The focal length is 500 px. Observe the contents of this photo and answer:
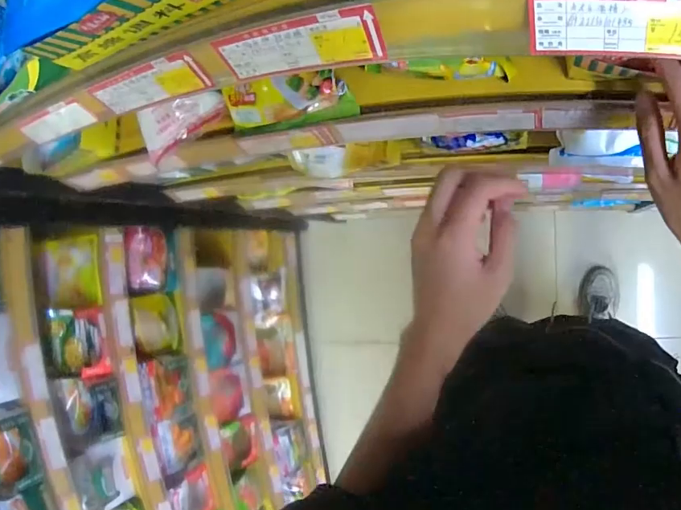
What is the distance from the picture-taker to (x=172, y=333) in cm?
104.1

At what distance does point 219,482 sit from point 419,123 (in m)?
0.96

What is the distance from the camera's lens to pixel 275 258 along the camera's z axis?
1.50 meters

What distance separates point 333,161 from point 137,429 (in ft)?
2.11

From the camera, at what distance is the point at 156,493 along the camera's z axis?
34.05 inches

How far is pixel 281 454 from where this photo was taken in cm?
139.5

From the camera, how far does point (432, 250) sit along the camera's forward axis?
0.36 metres

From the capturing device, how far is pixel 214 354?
1155 millimetres

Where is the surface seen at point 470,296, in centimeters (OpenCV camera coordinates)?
(9.5, 3.0, 35.0)

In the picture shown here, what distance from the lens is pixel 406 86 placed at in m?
0.42

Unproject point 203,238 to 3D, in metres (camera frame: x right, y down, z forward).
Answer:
(-0.343, -0.044, 1.198)

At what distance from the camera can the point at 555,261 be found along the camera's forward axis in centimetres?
135.8

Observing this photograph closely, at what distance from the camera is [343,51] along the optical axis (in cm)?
25.0

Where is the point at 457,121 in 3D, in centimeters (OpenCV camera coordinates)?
(9.9, -11.9, 41.7)
